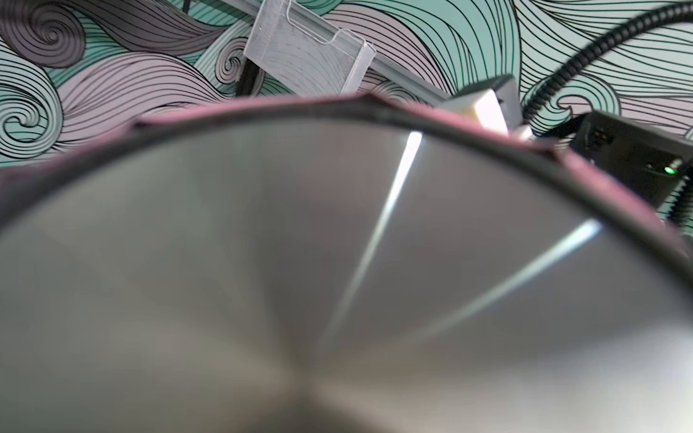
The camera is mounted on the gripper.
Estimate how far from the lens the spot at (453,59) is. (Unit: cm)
Somewhere near 68 centimeters.
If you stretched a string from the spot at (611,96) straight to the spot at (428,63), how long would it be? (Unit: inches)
roughly 12 inches
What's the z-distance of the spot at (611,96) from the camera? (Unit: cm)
60 centimeters from the camera.
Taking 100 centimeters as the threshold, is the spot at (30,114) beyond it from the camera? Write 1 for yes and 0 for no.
0
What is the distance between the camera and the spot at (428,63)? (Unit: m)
About 0.70 meters from the camera.
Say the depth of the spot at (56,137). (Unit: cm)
53 centimeters.
